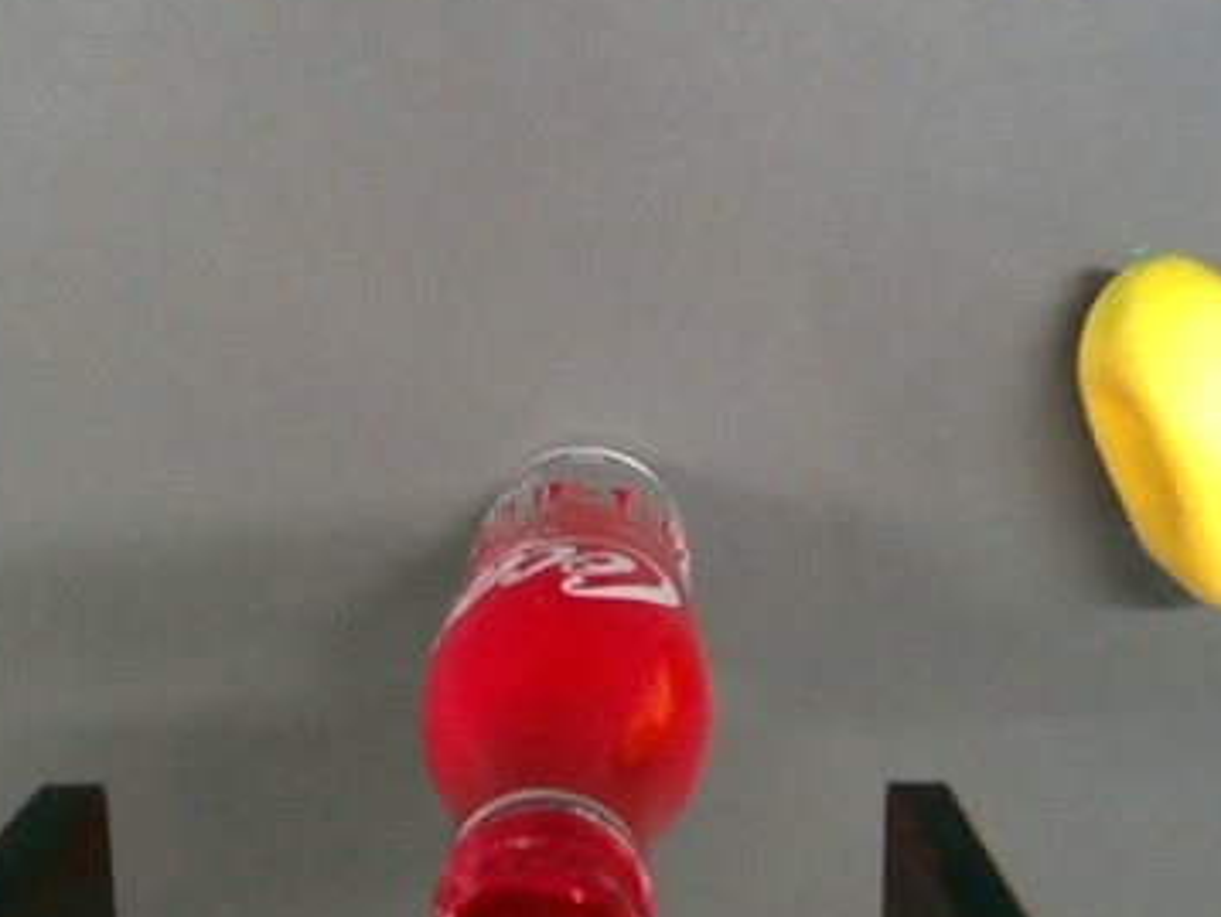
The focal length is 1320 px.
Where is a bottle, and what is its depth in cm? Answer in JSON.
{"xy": [567, 683], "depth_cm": 19.8}
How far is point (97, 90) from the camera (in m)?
0.326
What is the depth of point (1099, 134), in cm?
32.5
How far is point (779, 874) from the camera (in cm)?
35.4
